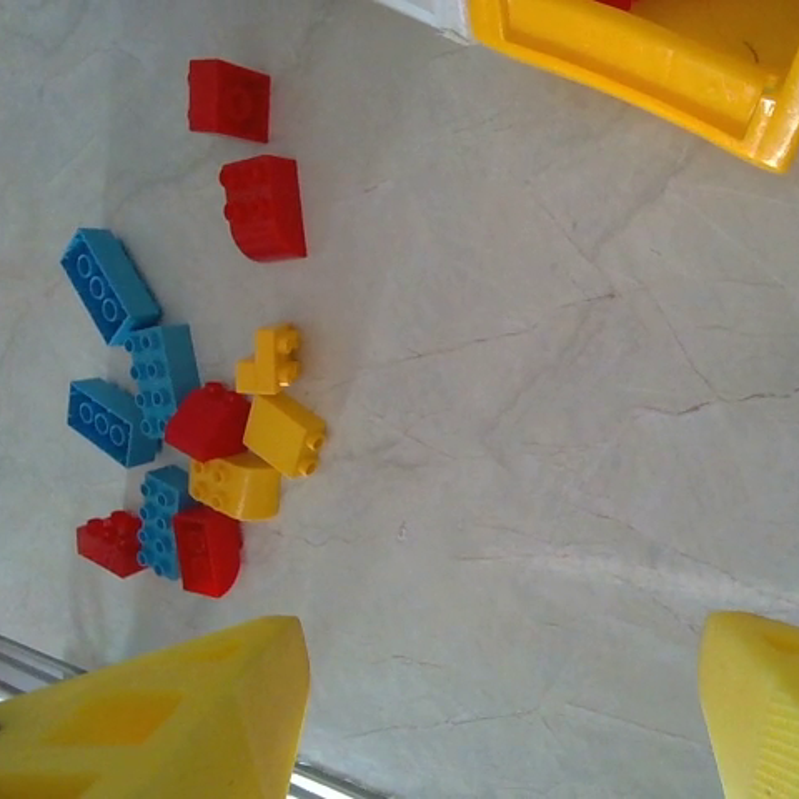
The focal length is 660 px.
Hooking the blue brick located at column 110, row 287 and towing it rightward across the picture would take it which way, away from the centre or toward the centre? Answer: toward the centre
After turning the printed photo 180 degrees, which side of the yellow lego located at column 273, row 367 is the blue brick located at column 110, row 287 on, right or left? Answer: right
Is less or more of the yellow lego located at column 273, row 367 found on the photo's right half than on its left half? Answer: less
